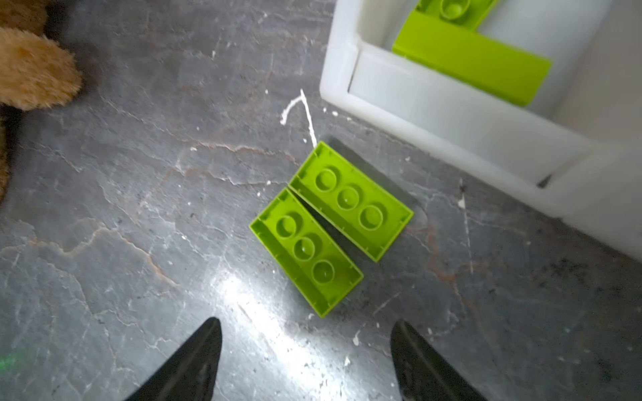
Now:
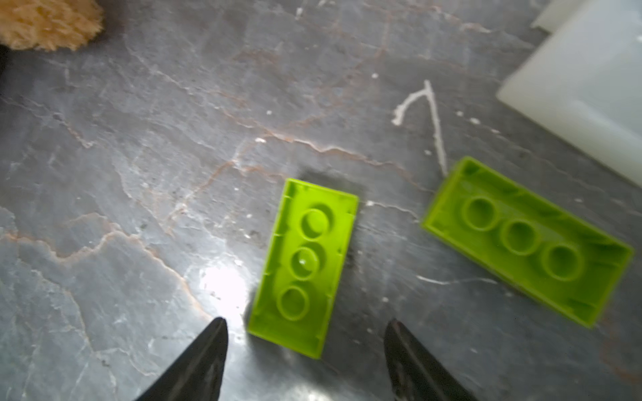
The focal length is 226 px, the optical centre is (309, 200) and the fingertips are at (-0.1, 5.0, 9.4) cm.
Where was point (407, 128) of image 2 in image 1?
[290, 125]
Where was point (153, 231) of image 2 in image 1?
[127, 224]
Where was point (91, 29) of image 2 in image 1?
[73, 89]
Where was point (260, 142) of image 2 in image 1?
[193, 150]
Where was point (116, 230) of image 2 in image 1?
[101, 227]
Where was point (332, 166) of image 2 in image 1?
[242, 160]
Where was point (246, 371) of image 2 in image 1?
[194, 312]
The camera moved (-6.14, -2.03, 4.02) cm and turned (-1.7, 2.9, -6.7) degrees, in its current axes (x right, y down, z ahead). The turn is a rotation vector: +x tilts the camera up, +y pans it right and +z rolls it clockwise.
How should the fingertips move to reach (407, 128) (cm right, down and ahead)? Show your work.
Match in image 1: (290, 125)
Lens distortion: small
Corrected for the turn = (290, 125) rotated by (1.7, -2.9, 6.7) degrees = (288, 115)
Parallax in x = 288 − 407 = -119 px
Pixels from centre = 288 − 309 = -21 px
Depth = (focal length × move right − pixels from centre × move ahead) / parallax = (226 × (-6.14) − (-21) × 4.02) / (-119) = (-1387.64 − (-84.42)) / (-119) = -1303.22 / (-119) = 11.0 cm
Right of the camera ≈ 4.8 cm
Down from the camera ≈ -3.3 cm
Offset = (right, down, depth) − fingertips = (4.8, -3.3, 11.0) − (-0.1, 5.0, 9.4) = (4.9, -8.3, 1.6) cm
Between the fingers? no
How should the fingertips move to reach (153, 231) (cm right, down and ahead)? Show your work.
Match in image 1: (127, 224)
Lens distortion: small
Corrected for the turn = (127, 224) rotated by (1.7, -2.9, 6.7) degrees = (106, 195)
Parallax in x = 106 − 153 = -47 px
Pixels from centre = 106 − 309 = -203 px
Depth = (focal length × move right − pixels from centre × move ahead) / parallax = (226 × (-6.14) − (-203) × 4.02) / (-47) = (-1387.64 − (-816.06)) / (-47) = -571.58 / (-47) = 12.2 cm
Right of the camera = (x − centre x) × depth / focal length = (153 − 309) × 12.2 / 226 = -8.4 cm
Down from the camera = (y − centre y) × depth / focal length = (231 − 200) × 12.2 / 226 = 1.7 cm
Offset = (right, down, depth) − fingertips = (-8.4, 1.7, 12.2) − (-0.1, 5.0, 9.4) = (-8.3, -3.3, 2.8) cm
Between the fingers? no
